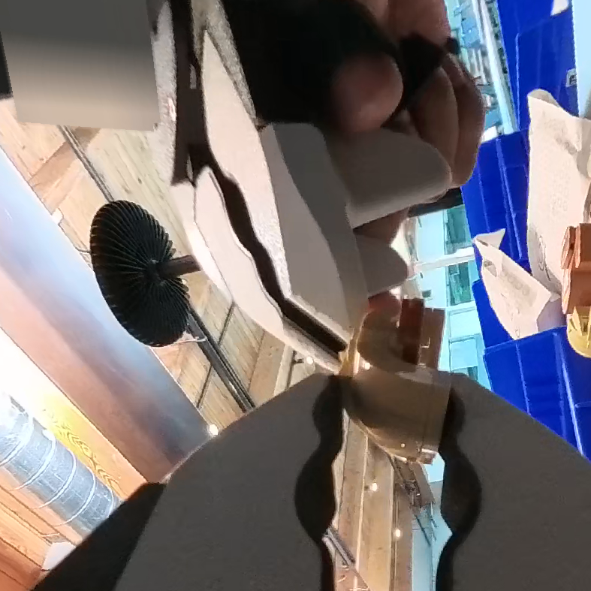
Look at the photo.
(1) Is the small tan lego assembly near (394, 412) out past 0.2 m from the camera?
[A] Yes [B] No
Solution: B
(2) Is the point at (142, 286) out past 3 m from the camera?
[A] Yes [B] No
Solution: B
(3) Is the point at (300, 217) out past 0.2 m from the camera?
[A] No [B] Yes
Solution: A
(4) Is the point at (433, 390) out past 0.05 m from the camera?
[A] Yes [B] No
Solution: A
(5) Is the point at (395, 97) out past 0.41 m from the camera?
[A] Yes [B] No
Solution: B
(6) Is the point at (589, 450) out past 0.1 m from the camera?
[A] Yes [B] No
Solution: A
